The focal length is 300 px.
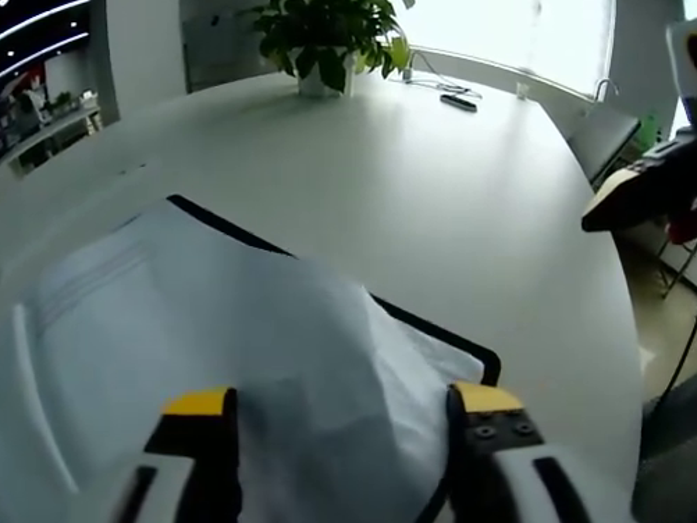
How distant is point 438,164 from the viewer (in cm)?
33.2

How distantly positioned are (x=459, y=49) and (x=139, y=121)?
200.9 cm

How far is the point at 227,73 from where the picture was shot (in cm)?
236.0

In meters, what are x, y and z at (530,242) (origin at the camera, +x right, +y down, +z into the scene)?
(0.164, -0.016, 0.227)

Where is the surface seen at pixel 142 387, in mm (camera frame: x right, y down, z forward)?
(-103, 64, 111)

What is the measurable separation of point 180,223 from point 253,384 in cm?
16.6

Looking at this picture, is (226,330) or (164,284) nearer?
(226,330)

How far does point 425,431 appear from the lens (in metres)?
0.099

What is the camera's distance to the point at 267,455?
0.318 feet

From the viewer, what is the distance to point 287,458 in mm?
97

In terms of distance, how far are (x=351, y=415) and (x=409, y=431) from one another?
0.080 ft

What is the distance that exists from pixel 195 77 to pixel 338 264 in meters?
3.533

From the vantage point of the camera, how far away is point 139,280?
0.165 meters

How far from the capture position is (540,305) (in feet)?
0.572

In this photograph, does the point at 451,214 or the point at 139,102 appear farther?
the point at 139,102

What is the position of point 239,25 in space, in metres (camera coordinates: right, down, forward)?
(-1.019, -2.241, 1.974)

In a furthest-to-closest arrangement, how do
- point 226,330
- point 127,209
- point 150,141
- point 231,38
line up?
point 231,38
point 150,141
point 127,209
point 226,330

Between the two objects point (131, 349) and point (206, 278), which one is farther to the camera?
point (206, 278)

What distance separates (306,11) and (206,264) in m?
0.590

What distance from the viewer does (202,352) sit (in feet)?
0.432

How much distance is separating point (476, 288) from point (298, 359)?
0.416ft

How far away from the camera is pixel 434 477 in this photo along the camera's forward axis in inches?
3.39

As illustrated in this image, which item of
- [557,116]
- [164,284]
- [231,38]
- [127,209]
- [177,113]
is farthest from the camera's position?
[231,38]
